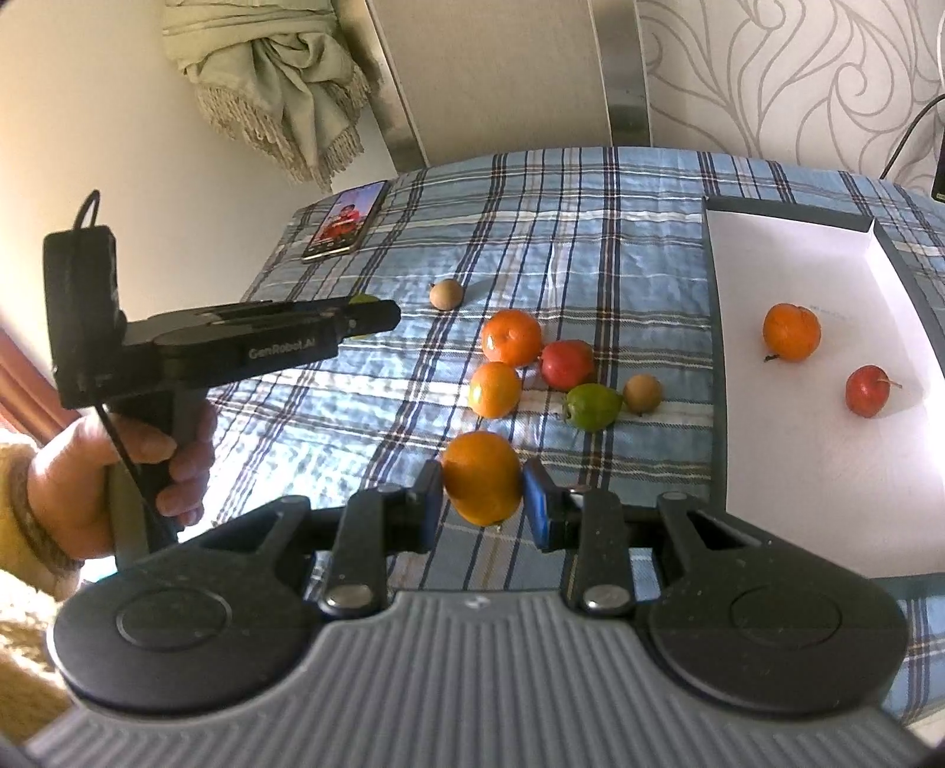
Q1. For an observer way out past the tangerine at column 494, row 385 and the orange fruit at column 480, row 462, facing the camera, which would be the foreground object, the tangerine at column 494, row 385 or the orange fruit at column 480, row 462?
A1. the tangerine

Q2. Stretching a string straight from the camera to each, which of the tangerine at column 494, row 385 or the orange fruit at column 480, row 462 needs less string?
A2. the orange fruit

